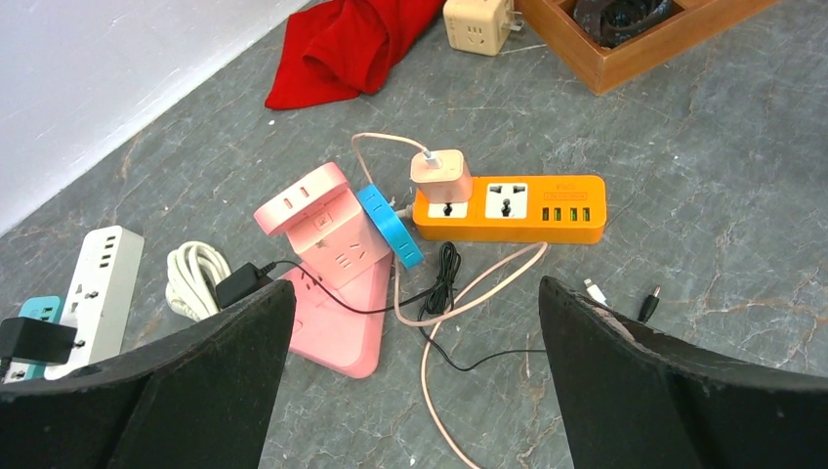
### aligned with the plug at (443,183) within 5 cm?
Nope

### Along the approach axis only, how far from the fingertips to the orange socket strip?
15.6 cm

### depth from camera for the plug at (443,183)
33.1 cm

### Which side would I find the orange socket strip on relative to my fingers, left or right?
Right

